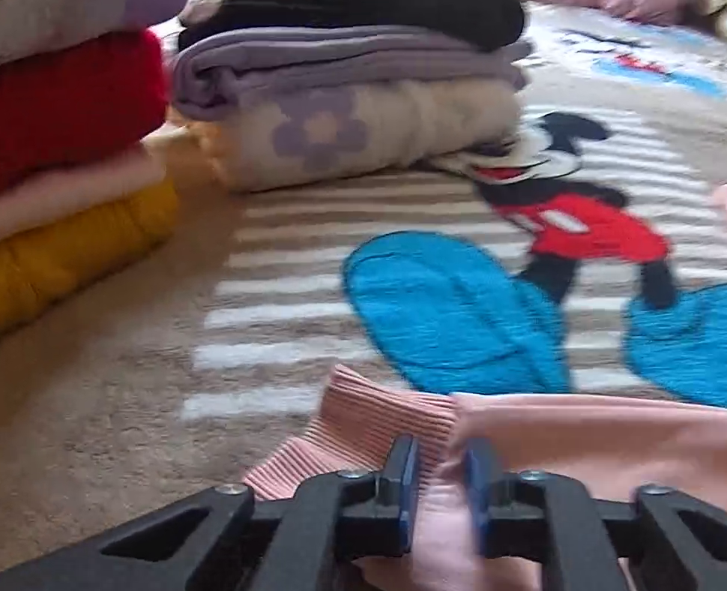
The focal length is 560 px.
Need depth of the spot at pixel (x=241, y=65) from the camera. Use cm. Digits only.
27.5
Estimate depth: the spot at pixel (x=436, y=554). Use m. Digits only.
0.122
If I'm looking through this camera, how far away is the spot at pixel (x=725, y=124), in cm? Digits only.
45.7
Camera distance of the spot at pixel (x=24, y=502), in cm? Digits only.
14.8
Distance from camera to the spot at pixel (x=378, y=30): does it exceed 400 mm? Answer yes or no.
No.
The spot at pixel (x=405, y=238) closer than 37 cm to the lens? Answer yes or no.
Yes.
